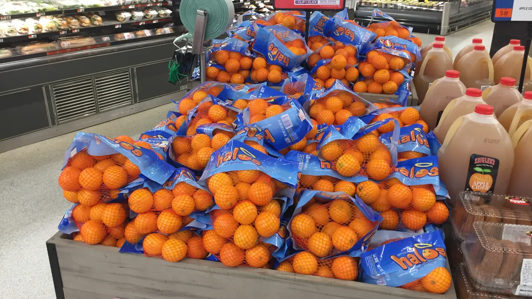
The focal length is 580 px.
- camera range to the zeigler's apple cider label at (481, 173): 1.52 m
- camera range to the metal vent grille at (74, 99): 3.98 m
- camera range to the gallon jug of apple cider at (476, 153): 1.55 m
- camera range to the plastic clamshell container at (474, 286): 1.33 m
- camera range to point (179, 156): 1.69 m
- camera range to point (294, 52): 2.59 m
